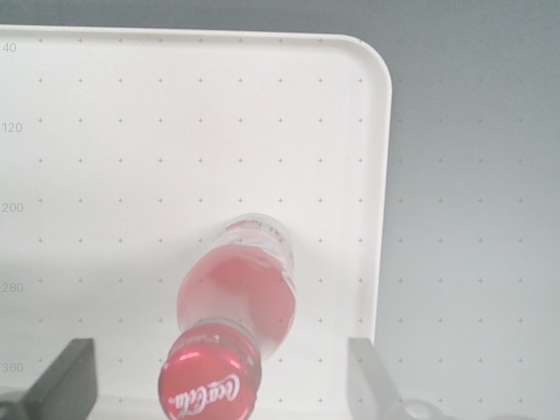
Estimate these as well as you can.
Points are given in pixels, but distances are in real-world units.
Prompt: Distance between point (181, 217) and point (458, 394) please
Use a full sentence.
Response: Measured point to point, point (181, 217) and point (458, 394) are 22.3 cm apart.

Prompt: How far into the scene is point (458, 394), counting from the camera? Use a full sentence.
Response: From the lens, point (458, 394) is about 32.7 cm away.

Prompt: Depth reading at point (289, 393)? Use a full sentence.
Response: The camera sees point (289, 393) at a depth of 32.1 cm.

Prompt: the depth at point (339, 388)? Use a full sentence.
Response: The photo places point (339, 388) at a depth of 32.1 cm.

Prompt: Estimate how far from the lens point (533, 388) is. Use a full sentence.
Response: The distance from the camera to point (533, 388) is 32.7 cm.

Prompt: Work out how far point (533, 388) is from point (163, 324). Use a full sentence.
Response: distance from point (533, 388) to point (163, 324) is roughly 25.3 cm

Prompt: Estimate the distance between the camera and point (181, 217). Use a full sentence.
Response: Relative to the camera, point (181, 217) sits at a depth of 30.5 cm.

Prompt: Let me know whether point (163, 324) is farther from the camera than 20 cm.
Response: Yes

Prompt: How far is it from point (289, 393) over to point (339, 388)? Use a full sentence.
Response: Point (289, 393) and point (339, 388) are 3.4 cm apart.

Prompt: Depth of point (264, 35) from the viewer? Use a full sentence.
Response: In this image, the depth of point (264, 35) is roughly 28.7 cm.

